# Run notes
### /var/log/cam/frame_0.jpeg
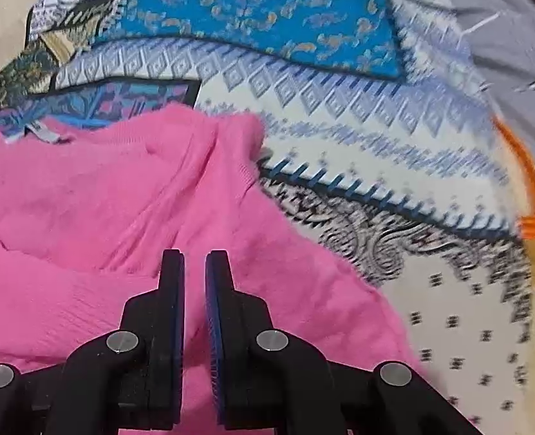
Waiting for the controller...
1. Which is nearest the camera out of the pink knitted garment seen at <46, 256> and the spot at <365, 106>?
The pink knitted garment seen at <46, 256>.
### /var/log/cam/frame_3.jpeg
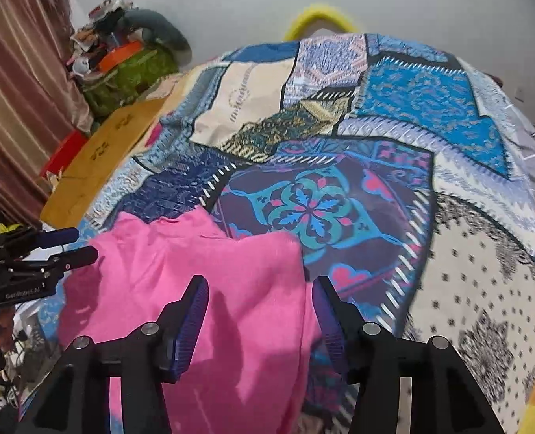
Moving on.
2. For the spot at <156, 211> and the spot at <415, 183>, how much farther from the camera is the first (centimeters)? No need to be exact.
Around 6 cm.
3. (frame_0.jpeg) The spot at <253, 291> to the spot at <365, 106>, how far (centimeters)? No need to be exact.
Around 16 cm.
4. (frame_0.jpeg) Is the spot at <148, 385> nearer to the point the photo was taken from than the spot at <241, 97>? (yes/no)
Yes.
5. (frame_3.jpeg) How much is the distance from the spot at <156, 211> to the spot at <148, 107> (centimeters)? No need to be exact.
Around 60 cm.
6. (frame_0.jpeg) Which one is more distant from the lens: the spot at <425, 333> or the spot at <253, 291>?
The spot at <425, 333>.
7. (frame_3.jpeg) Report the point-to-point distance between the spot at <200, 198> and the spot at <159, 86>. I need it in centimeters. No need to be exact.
Around 89 cm.
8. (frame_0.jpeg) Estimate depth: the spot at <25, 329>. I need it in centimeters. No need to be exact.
Around 14 cm.
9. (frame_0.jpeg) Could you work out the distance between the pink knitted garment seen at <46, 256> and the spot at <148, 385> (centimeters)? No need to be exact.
Around 12 cm.
